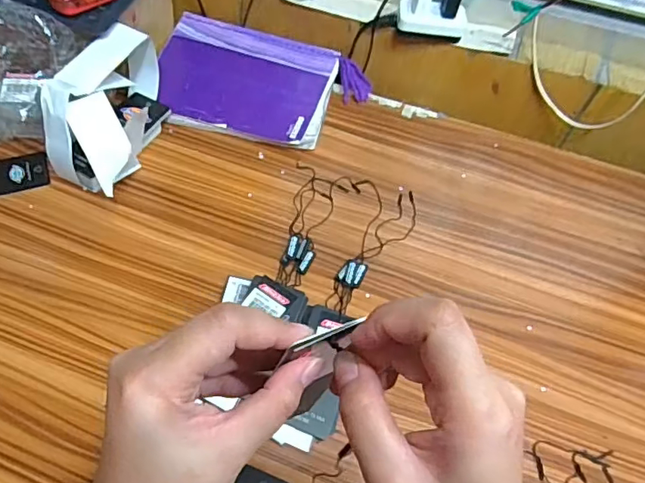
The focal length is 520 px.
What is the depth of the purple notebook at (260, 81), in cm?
60.8
